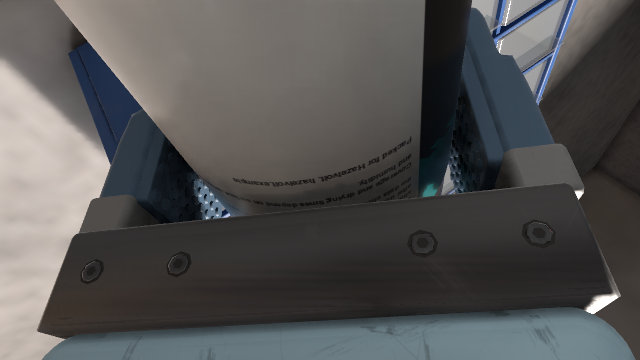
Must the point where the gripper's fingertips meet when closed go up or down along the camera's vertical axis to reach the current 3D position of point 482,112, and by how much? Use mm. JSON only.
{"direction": "down", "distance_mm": 18}

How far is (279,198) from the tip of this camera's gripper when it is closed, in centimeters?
5.9

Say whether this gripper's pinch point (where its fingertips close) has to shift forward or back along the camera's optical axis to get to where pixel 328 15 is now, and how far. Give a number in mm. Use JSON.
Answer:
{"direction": "back", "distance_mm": 80}

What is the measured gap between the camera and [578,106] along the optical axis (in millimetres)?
1064

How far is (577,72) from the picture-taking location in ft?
2.949

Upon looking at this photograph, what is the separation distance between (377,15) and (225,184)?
0.049 metres

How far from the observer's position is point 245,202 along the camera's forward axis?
0.088 m

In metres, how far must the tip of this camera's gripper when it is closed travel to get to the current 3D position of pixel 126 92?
0.181

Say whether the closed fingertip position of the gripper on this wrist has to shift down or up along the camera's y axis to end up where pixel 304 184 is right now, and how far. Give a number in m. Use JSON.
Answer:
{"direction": "down", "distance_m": 0.033}

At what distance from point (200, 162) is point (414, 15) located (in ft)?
0.163

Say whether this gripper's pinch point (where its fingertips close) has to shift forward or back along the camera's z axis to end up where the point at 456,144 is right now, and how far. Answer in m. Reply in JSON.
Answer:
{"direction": "back", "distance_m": 0.024}

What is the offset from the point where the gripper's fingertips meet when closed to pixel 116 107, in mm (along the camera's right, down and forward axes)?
(-131, -14, 119)

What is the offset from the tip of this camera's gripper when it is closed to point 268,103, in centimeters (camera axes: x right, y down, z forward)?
(-0.8, 2.1, -7.0)

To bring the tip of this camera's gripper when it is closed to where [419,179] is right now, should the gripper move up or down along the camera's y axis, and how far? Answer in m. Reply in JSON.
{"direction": "down", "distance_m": 0.032}

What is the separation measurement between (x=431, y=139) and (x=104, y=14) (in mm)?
63

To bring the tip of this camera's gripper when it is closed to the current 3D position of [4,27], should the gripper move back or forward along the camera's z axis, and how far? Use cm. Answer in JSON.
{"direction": "forward", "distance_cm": 14.0}

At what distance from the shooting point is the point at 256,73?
0.053 metres

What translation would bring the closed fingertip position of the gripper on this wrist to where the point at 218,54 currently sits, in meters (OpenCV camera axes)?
(-0.013, 0.016, -0.077)

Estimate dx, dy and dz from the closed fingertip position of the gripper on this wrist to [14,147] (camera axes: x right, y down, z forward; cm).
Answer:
(-25.7, 0.5, 19.5)

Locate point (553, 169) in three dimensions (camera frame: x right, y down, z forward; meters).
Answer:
(0.043, -0.002, 0.071)
